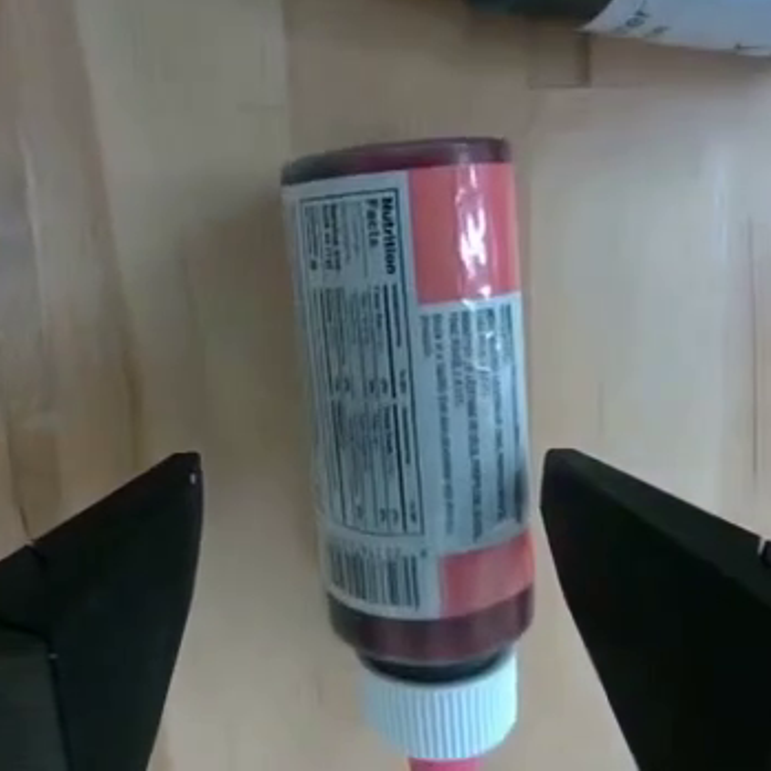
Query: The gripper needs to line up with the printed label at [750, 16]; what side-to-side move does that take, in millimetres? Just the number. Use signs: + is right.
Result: 59
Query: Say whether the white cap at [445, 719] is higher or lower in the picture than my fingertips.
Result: lower
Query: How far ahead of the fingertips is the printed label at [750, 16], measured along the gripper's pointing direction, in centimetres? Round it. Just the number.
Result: 3
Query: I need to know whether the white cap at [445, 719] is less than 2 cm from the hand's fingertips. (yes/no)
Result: no
